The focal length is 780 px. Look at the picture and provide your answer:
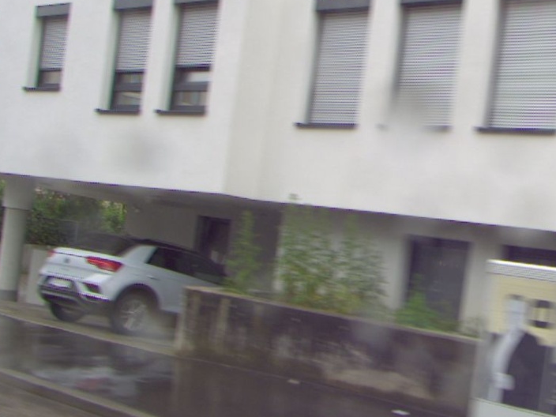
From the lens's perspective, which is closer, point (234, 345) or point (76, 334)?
point (234, 345)

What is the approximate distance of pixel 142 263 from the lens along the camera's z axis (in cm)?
1294

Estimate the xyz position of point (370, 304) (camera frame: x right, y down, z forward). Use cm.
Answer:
(112, 112, 940)

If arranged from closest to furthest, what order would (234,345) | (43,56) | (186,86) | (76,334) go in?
(234,345) → (76,334) → (186,86) → (43,56)

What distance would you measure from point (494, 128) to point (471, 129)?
0.98 ft

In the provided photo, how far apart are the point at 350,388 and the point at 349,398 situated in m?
0.13

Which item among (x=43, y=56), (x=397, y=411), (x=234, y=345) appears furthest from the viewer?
(x=43, y=56)

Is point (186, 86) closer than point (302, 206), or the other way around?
point (302, 206)

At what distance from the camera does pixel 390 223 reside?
1090 centimetres

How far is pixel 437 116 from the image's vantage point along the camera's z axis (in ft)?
32.7

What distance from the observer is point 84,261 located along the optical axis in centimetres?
1267

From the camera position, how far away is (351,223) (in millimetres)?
11233

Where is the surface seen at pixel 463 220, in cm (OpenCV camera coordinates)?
(227, 12, 937)

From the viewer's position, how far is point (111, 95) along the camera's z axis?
13.8 metres

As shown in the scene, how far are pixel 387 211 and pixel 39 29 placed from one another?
26.9 ft

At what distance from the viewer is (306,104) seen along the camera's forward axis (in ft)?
38.0

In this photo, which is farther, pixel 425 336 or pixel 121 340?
pixel 121 340

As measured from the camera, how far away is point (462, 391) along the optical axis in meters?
7.34

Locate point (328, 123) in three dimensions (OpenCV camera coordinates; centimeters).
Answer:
(74, -115, 1129)

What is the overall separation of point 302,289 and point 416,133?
3.13m

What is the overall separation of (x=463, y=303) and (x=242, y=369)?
300cm

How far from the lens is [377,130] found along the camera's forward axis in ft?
34.5

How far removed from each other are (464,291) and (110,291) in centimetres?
541
